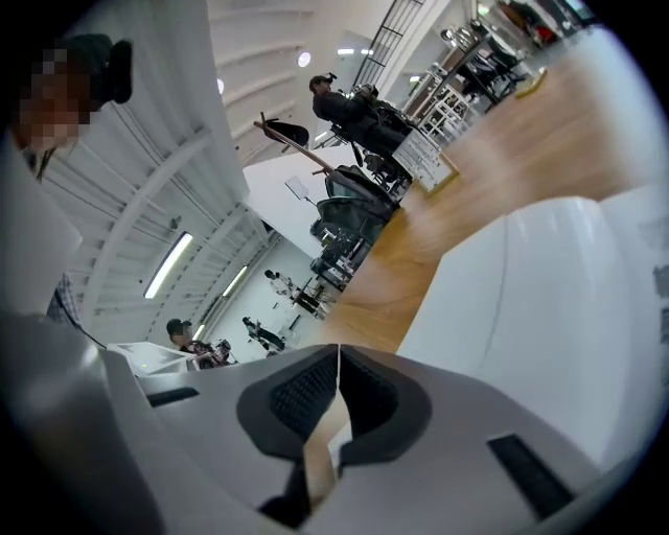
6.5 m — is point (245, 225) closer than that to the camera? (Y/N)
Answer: Y
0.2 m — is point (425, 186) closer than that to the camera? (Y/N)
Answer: N
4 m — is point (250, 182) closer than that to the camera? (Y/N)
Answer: Y
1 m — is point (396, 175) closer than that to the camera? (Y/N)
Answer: N
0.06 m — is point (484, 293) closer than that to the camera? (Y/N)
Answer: N
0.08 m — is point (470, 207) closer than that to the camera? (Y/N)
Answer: N
